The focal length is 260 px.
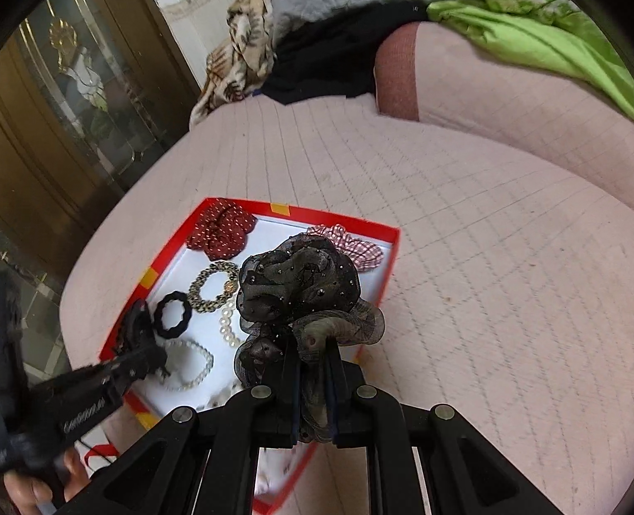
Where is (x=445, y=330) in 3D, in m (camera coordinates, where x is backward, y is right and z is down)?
(-0.190, 0.109, 0.060)

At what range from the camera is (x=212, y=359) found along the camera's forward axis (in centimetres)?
20.7

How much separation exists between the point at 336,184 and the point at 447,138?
0.726ft

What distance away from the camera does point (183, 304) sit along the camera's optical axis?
245 millimetres

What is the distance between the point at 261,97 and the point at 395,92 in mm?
376

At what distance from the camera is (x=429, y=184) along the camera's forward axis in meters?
0.295

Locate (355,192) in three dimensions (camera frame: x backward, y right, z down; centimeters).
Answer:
(-31.1, 4.9, -8.2)

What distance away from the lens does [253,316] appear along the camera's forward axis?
115mm

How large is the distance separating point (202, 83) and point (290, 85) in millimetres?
657

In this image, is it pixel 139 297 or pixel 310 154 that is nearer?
pixel 139 297

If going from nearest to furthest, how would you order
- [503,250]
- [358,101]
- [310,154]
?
[503,250] → [310,154] → [358,101]

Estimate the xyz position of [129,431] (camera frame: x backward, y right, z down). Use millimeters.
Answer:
(-175, -208, 189)

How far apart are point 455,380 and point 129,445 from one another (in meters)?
0.339

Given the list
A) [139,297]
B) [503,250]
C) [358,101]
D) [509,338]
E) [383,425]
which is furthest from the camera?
[358,101]

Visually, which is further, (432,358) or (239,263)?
(239,263)

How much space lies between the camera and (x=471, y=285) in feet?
0.680

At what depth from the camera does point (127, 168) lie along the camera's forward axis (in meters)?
0.768

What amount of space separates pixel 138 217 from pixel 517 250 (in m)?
0.626

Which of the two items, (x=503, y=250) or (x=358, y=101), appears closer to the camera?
(x=503, y=250)

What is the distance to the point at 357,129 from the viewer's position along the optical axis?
1.371 feet

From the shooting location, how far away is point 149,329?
0.759 ft

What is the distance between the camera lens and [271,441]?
0.061m

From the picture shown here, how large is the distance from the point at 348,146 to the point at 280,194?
0.144 meters
